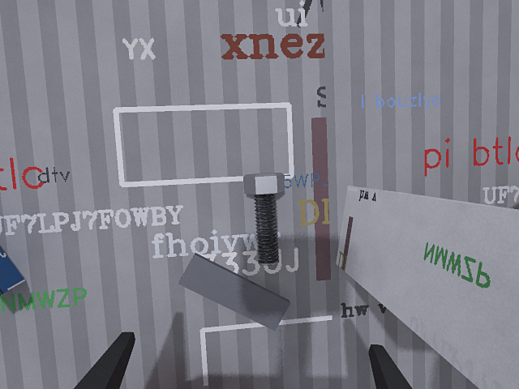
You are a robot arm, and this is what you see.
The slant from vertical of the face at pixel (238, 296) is 90 degrees.
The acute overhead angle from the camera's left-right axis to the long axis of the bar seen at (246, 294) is 29 degrees.
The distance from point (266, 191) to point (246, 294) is 6 centimetres.
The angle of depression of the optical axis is 82 degrees.
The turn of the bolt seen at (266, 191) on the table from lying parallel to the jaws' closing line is 84 degrees.
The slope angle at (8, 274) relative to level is 90 degrees.
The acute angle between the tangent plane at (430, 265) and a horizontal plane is 90 degrees.
